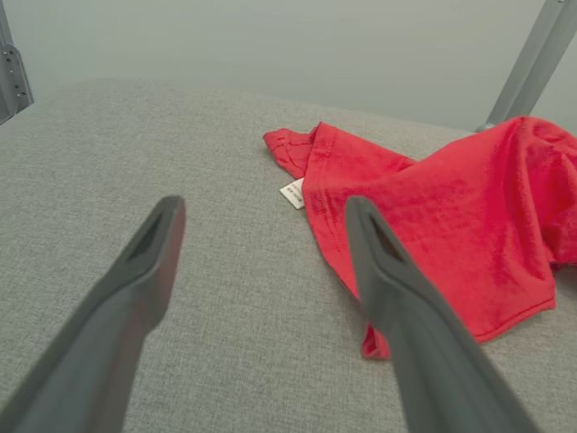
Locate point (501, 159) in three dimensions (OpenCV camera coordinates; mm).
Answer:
(153, -42, 299)

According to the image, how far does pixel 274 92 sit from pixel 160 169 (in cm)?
47.2

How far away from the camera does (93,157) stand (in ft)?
1.032

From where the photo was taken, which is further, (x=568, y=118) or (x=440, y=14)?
(x=568, y=118)

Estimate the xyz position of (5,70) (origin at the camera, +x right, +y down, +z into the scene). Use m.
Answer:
(-0.564, -0.291, 0.724)

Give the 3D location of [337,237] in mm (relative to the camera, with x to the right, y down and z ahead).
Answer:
(32, 14, 276)

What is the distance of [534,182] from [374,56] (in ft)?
1.497

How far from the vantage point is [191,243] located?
0.261m

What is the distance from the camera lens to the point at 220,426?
0.630ft

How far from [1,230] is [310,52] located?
56.9cm

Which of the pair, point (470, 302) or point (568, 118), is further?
point (568, 118)

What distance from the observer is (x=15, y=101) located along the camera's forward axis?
771mm

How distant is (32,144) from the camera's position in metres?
0.321

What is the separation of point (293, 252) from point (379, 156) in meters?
0.125

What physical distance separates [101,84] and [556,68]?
699 mm

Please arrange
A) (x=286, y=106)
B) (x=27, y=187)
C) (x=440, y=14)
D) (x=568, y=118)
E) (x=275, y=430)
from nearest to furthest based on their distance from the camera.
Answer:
1. (x=275, y=430)
2. (x=27, y=187)
3. (x=286, y=106)
4. (x=440, y=14)
5. (x=568, y=118)

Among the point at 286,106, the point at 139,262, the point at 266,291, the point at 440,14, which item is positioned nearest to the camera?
the point at 139,262

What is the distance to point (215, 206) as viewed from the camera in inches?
11.35

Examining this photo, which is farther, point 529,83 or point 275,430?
point 529,83

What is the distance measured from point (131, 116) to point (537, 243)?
1.126 feet

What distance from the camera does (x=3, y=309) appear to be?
213mm

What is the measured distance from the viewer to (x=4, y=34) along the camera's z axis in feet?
2.278

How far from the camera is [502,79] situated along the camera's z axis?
0.683m
